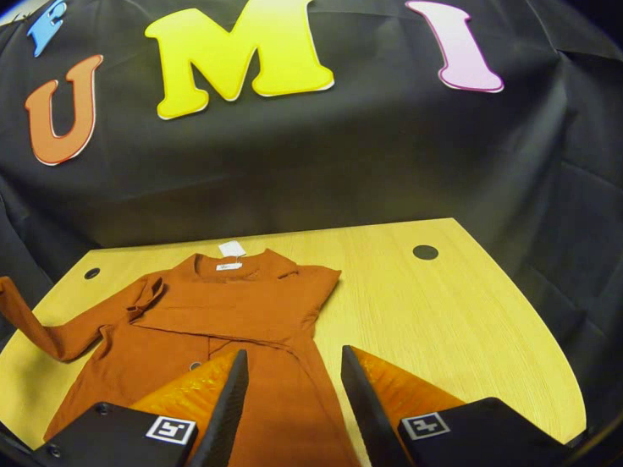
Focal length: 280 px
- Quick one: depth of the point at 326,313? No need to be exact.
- The point at 326,313 sits about 16 in away.
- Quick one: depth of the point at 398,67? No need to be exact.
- The point at 398,67 sits about 16 in away.
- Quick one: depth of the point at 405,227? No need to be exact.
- The point at 405,227 sits about 25 in away.
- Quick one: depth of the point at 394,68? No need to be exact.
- The point at 394,68 sits about 16 in away.
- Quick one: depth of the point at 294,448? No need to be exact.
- The point at 294,448 sits about 8 in away.
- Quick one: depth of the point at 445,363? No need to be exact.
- The point at 445,363 sits about 11 in away.
